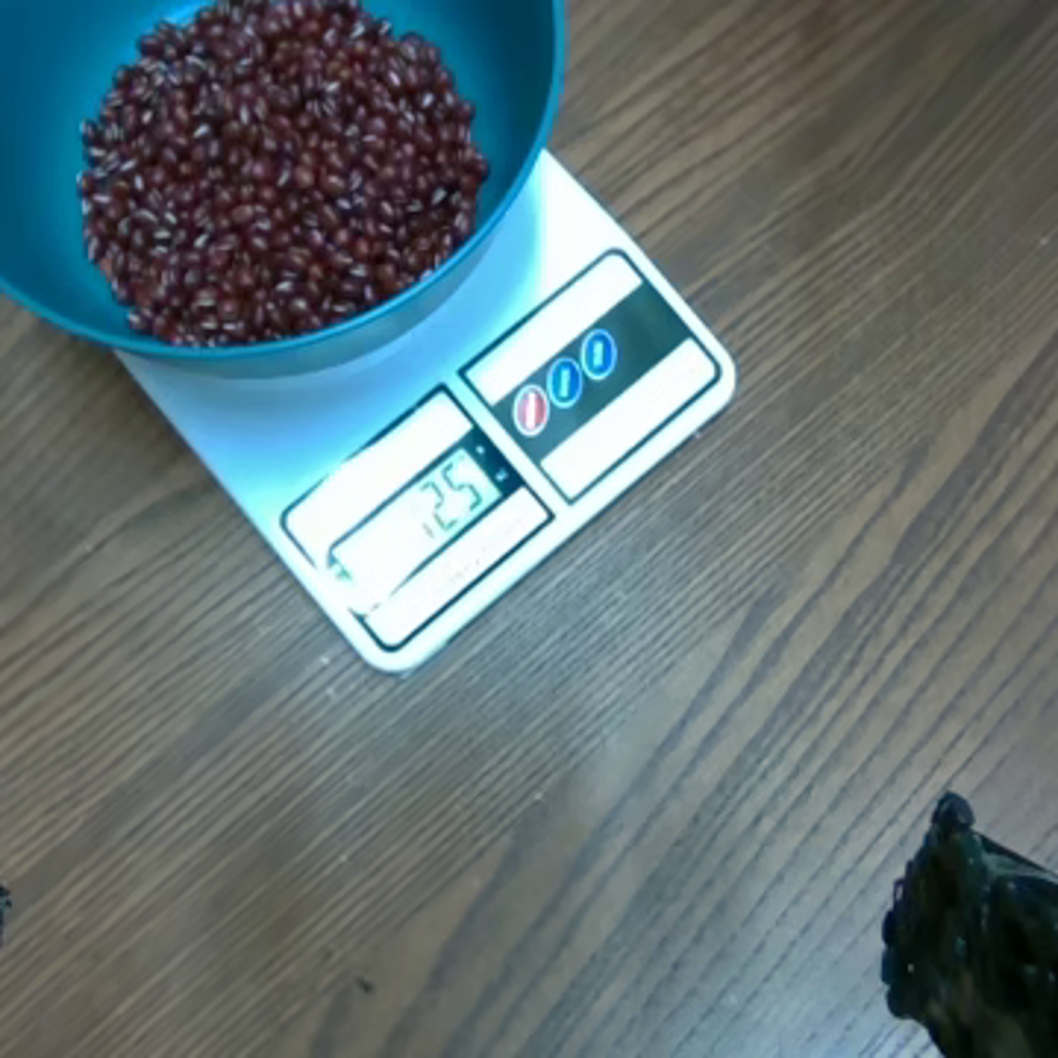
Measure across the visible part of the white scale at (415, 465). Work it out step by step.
Physical size ≈ 15.3 cm
Opposite edges: (253, 525), (619, 225)
Size in the image = √((619 − 253)² + (525 − 225)²) = 473 px
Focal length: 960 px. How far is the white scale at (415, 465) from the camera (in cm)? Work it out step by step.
Depth = focal length × physical size ÷ size in the image = 960 × 15.3 ÷ 473 = 31.1 cm
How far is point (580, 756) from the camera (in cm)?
30.0
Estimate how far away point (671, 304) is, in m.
0.310
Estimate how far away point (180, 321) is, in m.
0.275
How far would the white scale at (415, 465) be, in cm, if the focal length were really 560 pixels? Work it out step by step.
Depth = focal length × physical size ÷ size in the image = 560 × 15.3 ÷ 473 = 18.1 cm
